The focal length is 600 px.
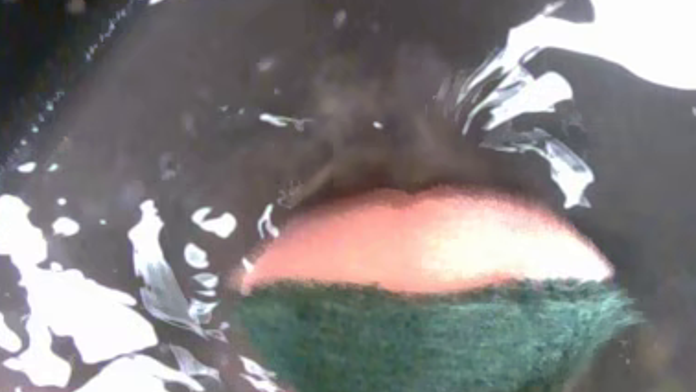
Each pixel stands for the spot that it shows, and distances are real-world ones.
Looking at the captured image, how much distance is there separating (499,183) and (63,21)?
6.2 centimetres

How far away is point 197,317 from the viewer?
98mm

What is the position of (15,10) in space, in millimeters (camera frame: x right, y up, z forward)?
(-38, 21, 74)

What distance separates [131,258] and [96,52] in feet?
0.101

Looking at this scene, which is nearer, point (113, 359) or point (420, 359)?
point (420, 359)

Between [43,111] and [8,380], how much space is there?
0.150 ft

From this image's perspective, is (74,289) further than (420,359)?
Yes

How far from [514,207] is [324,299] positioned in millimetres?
31

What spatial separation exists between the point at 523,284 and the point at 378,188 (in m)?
0.026

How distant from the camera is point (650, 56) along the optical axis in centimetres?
8.0

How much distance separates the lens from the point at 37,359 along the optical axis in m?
0.102

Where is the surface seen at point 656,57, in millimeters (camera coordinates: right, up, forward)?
(44, 20, 80)

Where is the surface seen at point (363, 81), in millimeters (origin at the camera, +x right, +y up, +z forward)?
(3, 16, 86)

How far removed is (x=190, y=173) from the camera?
0.092 metres

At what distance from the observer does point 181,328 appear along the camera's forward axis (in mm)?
99

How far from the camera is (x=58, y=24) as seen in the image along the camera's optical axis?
3.14 inches

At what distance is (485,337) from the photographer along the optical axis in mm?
77

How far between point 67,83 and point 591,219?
0.078m

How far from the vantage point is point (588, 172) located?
0.086 m

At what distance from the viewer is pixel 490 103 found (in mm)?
85
